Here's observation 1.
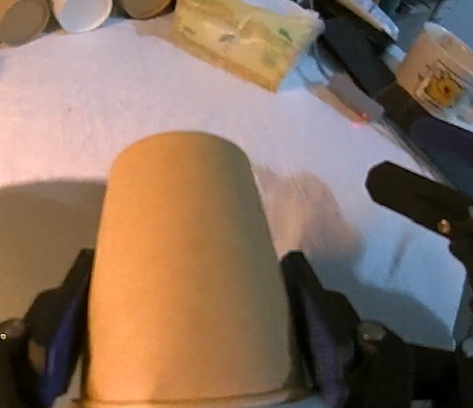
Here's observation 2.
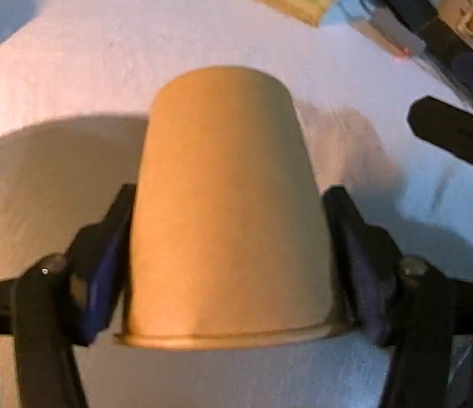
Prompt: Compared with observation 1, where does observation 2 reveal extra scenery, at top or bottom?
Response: bottom

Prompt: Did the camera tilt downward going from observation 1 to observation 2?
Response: yes

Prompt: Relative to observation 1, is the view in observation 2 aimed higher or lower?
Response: lower

